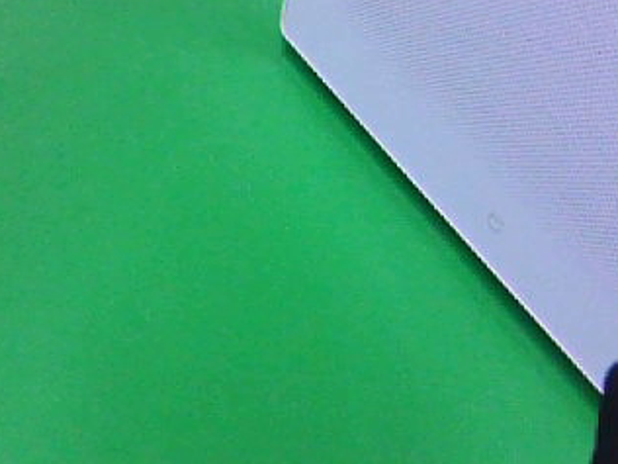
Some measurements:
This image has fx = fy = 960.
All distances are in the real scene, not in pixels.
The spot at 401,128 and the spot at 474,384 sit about 13 cm from each other.
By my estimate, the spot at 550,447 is 41 cm from the camera.
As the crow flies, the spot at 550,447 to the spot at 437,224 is 12 cm.
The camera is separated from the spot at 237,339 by 42 cm.
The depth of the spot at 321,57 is 51 cm.
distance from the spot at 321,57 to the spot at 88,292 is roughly 18 cm
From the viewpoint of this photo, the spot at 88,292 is 43 cm away.
